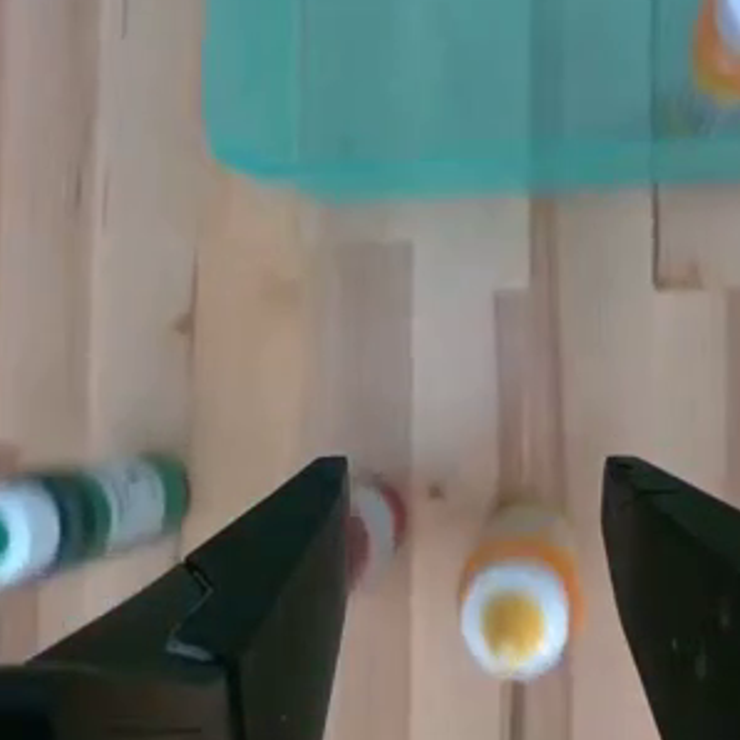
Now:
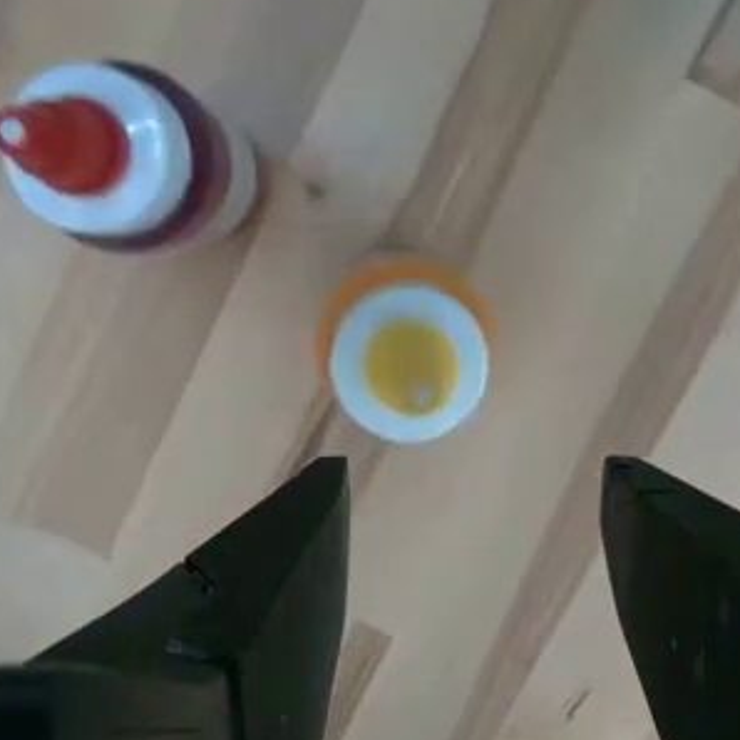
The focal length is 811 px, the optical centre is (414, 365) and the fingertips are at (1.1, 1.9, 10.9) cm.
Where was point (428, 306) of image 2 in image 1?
[527, 581]
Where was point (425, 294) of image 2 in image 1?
[524, 571]
